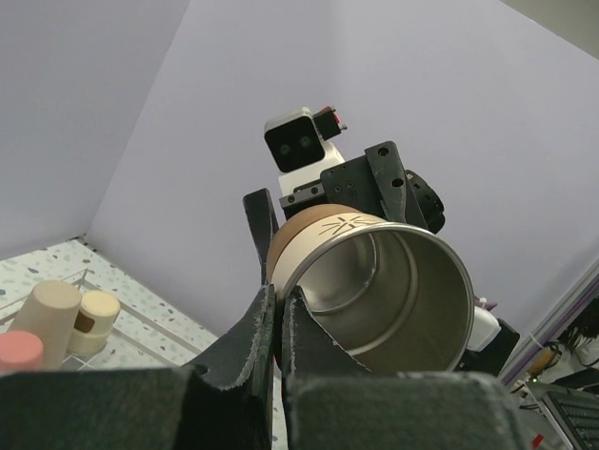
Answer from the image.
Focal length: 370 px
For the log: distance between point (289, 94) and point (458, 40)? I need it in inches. approximately 14.0 in
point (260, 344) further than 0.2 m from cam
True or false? false
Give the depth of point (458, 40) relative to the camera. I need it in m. approximately 0.718 m
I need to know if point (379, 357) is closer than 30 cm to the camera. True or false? true
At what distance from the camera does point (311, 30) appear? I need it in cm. approximately 77.6 cm
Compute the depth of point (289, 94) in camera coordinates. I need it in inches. approximately 32.0 in
